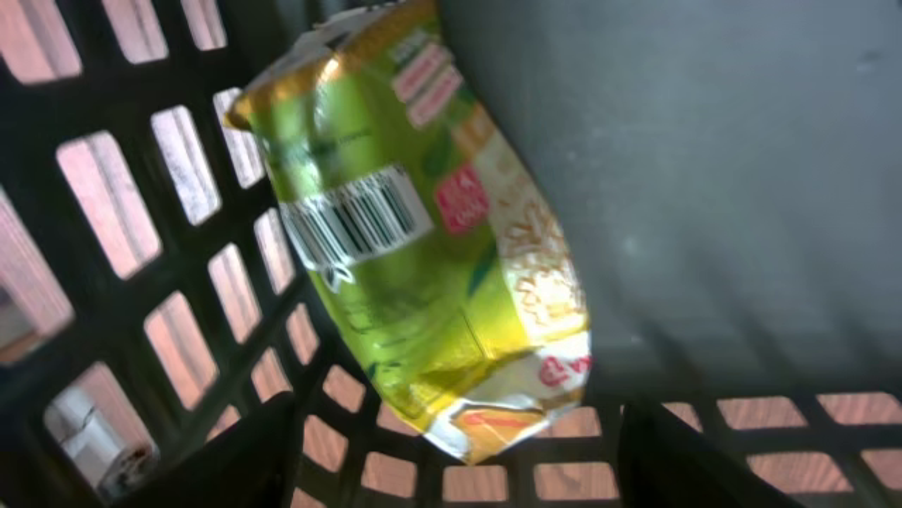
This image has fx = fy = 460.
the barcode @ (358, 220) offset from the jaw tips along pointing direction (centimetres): 2.4
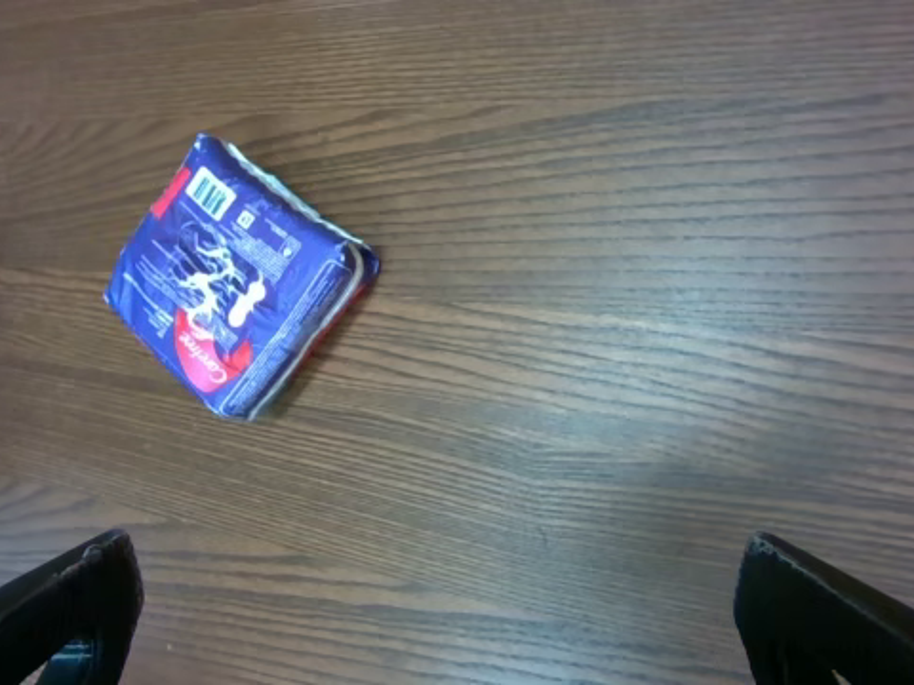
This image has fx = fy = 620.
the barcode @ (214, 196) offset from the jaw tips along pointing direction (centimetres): 28.5
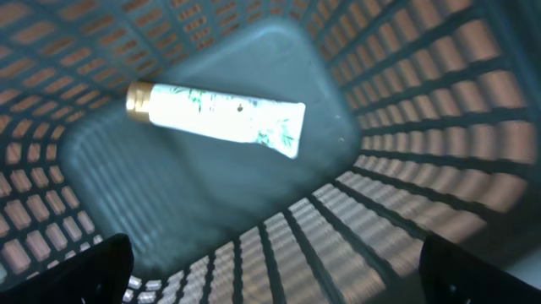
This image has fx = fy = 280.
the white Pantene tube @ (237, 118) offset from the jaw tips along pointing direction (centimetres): 24.7
